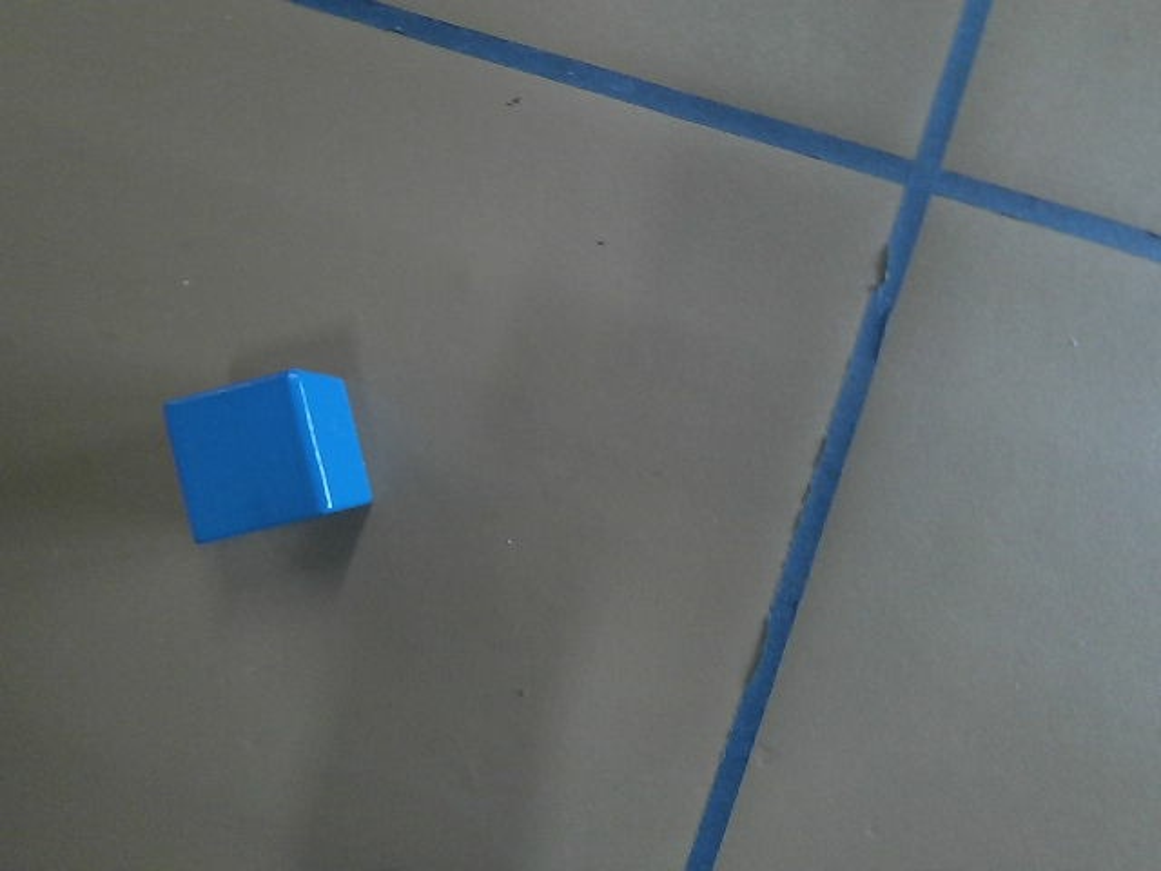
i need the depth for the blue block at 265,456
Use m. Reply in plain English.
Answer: Relative to the camera, the blue block at 265,456 sits at a depth of 0.282 m.
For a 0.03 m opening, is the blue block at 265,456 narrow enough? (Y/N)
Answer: N
